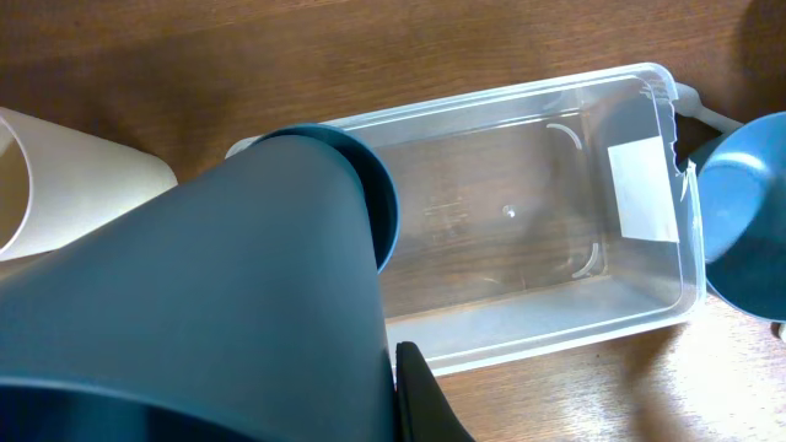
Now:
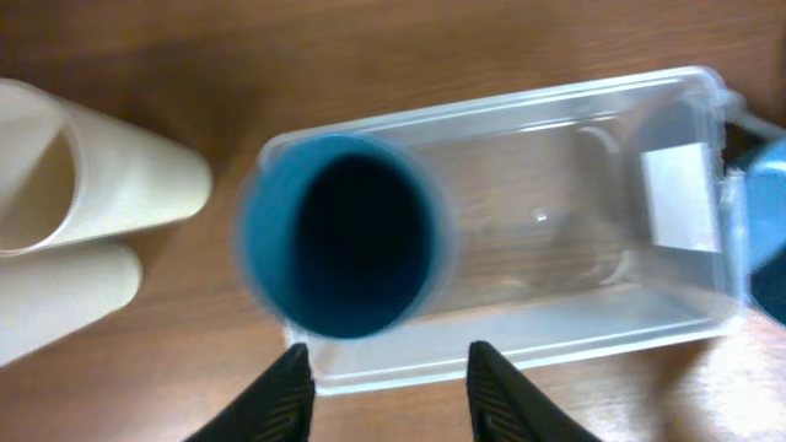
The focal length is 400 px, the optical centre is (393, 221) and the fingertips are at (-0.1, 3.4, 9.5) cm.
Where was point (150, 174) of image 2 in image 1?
[103, 183]
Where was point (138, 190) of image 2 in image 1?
[90, 199]
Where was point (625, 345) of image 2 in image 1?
[596, 336]
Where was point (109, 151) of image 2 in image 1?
[56, 160]
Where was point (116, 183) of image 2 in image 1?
[64, 192]
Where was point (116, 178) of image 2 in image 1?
[63, 187]
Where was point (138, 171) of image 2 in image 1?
[89, 180]
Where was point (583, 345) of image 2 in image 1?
[556, 338]
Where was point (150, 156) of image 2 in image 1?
[104, 164]
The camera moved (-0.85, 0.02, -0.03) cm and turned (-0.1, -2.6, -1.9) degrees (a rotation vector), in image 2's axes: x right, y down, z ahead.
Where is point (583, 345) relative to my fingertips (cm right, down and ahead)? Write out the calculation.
Match in image 1: (556, 338)
Lens distortion: small, but the shift is too small to rely on once the turn is undone
Depth ≈ 28.2 cm
Right of the camera = (x − centre x) × depth ÷ focal length = (583 − 393) × 28.2 ÷ 400 = 13.4 cm
Down from the camera = (y − centre y) × depth ÷ focal length = (345 − 221) × 28.2 ÷ 400 = 8.7 cm
Offset = (right, down, depth) − fingertips = (13.4, 8.7, 28.2) − (-0.1, 3.4, 9.5) = (13.5, 5.3, 18.7) cm
Between the fingers? no
